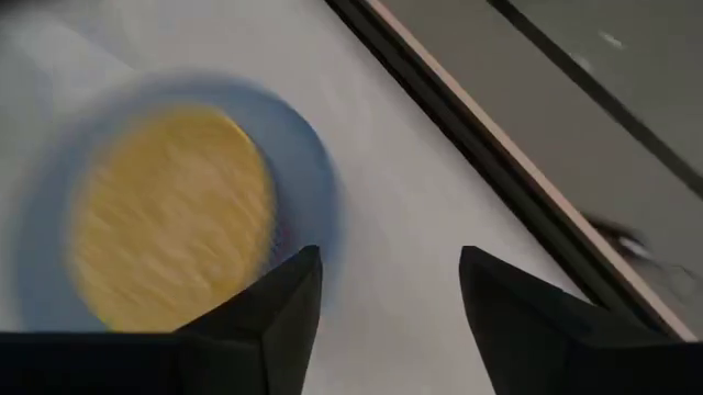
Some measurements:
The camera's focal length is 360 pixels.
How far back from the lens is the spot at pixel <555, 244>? 9.6 in
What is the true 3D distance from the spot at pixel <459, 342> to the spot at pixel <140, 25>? 14.2 in
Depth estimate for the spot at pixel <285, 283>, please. 3.1 in
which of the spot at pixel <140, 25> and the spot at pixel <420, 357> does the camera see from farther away the spot at pixel <140, 25>
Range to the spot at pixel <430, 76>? 10.5 in
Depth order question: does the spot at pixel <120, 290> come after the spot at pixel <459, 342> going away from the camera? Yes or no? no
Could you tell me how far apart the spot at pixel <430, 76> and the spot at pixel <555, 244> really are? 5.9 in
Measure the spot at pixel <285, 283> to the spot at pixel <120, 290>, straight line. 5.2 in
